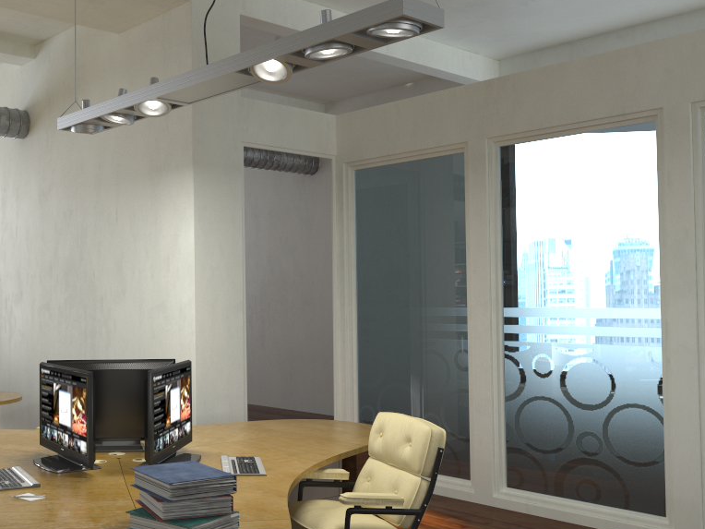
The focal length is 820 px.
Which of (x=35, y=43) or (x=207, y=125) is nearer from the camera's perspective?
(x=207, y=125)

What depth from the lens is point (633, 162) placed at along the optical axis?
6.39 metres

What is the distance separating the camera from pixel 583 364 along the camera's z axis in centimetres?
658

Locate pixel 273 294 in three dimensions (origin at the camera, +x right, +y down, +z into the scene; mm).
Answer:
(-1196, 451, 12583)

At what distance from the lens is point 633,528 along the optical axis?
625 centimetres

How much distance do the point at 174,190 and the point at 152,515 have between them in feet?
13.3

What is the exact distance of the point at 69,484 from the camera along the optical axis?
3.91 metres

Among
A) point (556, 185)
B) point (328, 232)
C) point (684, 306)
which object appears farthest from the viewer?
point (328, 232)

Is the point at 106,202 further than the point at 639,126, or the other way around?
the point at 106,202

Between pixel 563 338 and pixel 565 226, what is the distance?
2.76 feet

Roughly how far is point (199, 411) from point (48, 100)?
3.86 meters

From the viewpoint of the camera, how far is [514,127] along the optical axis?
688cm

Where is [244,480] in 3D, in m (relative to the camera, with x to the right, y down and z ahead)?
(-0.54, 1.10, 4.16)

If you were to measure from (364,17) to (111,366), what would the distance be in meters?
2.56

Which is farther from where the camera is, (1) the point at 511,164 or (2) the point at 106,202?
(2) the point at 106,202

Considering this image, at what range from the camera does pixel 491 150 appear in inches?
277

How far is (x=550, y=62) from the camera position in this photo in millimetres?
9917

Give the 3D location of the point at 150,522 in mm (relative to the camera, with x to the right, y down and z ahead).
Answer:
(-779, 1020, 3126)

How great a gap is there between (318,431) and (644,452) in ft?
7.46

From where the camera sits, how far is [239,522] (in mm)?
3366

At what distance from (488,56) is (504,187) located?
3.60m

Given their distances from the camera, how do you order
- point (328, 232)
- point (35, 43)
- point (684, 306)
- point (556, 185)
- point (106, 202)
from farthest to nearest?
1. point (328, 232)
2. point (35, 43)
3. point (106, 202)
4. point (556, 185)
5. point (684, 306)

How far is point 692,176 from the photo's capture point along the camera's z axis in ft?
20.0
